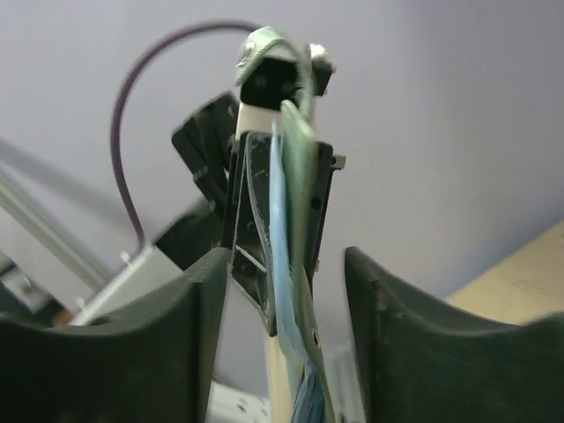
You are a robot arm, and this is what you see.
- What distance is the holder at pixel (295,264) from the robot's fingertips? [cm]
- 0.7 cm
